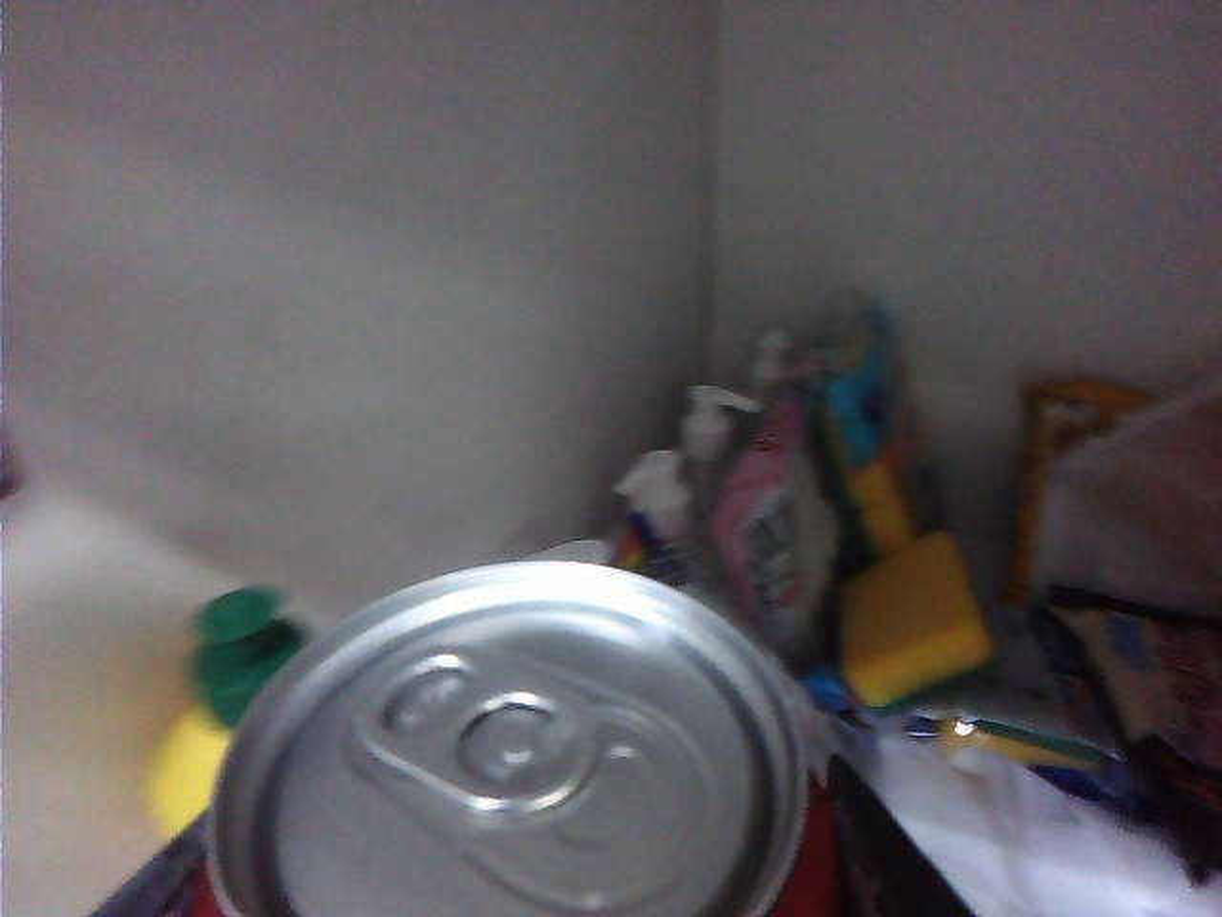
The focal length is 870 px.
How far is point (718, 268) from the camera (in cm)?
49.8
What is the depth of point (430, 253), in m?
0.282
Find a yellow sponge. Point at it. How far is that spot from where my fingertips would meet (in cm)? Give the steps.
Where the fingertips would meet: at (540, 794), depth ~ 9.6 cm
Yellow sponge: at (913, 631), depth ~ 36.5 cm
Forward = object depth - fingertip depth = 36.5 - 9.6 = 26.9 cm
Right of the fingertips ~ 13.1 cm
Down from the fingertips ~ 3.7 cm
Total distance = sqrt(forward**2 + right**2 + down**2) = sqrt(26.9**2 + 13.1**2 + 3.7**2) = 30.1 cm
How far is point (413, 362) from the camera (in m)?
0.284
